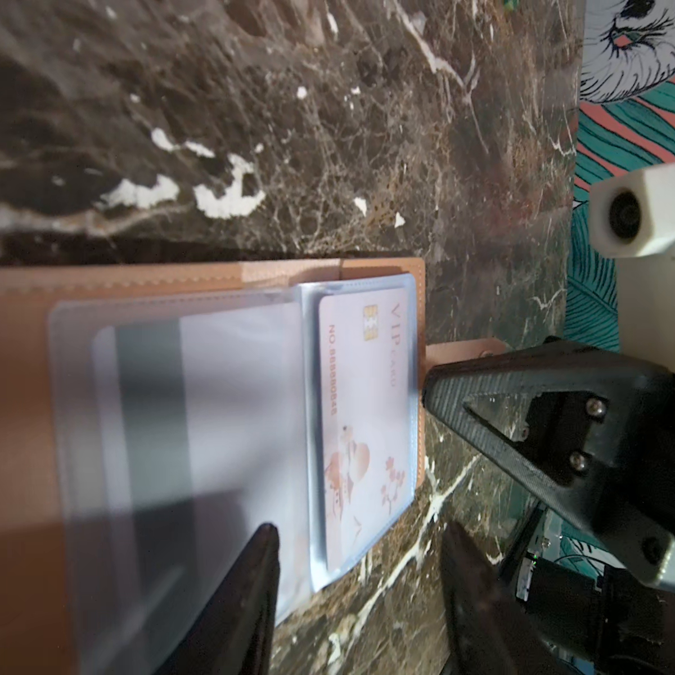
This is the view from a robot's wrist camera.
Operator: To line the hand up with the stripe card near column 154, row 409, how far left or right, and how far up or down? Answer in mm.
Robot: left 41 mm, then up 38 mm
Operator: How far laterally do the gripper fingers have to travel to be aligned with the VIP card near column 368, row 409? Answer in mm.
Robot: right 6 mm
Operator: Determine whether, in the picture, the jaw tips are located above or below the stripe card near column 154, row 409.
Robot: below
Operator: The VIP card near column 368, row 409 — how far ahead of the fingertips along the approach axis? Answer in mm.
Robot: 50 mm
